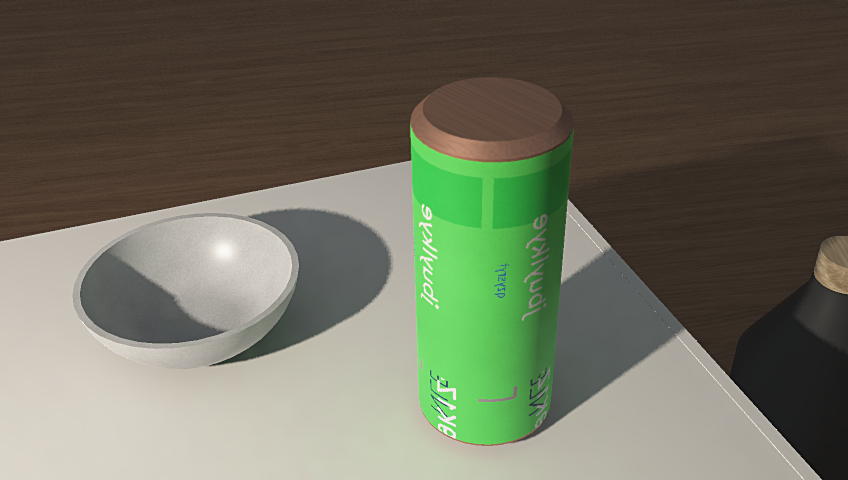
Report the depth value at the bowl at (x=187, y=289).
Options: 435 mm | 250 mm
435 mm
How far are the can at (x=488, y=254) and the bowl at (x=187, y=289) from each other?
Options: 320 mm | 189 mm
189 mm
Guess how far the can at (x=488, y=254) is from the lens.
Options: 145 mm | 302 mm
302 mm
